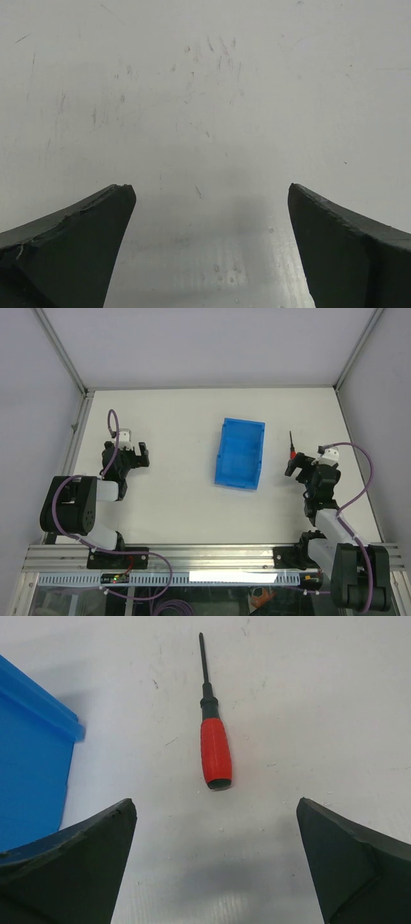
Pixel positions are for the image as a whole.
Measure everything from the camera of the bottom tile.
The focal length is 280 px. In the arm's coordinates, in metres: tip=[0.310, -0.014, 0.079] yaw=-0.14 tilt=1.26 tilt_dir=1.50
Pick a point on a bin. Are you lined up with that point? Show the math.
Bin: pixel (4, 776)
Going straight down, the gripper lands at: (237, 826)
Offset right in the picture ≈ -0.151 m
Offset up in the picture ≈ 0.029 m
Picture right, in the arm's axes = (cos(yaw), sin(yaw)) = (cos(-0.14), sin(-0.14)) = (0.990, -0.140)
Picture up, in the arm's axes = (-sin(yaw), cos(yaw)) = (0.140, 0.990)
Move = offset right × picture right + offset up × picture up = -0.151 × (0.990, -0.140) + 0.029 × (0.140, 0.990) = (-0.145, 0.050) m
Target = tip + move = (0.310, -0.014) + (-0.145, 0.050) = (0.165, 0.036) m
Distance to move = √((-0.145)² + 0.050²) = 0.153 m
Lined up (within 0.02 m)? 0.153 ≥ 0.02, so no
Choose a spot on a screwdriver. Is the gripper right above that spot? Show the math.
Screwdriver: pixel (208, 711)
Going straight down, the gripper lands at: (237, 826)
Offset right in the picture ≈ -0.021 m
Offset up in the picture ≈ 0.097 m
Picture right, in the arm's axes = (cos(yaw), sin(yaw)) = (cos(-0.14), sin(-0.14)) = (0.990, -0.140)
Picture up, in the arm's axes = (-sin(yaw), cos(yaw)) = (0.140, 0.990)
Move = offset right × picture right + offset up × picture up = -0.021 × (0.990, -0.140) + 0.097 × (0.140, 0.990) = (-0.007, 0.099) m
Target = tip + move = (0.310, -0.014) + (-0.007, 0.099) = (0.303, 0.085) m
Distance to move = √((-0.007)² + 0.099²) = 0.099 m
Lined up (within 0.02 m)? 0.099 ≥ 0.02, so no
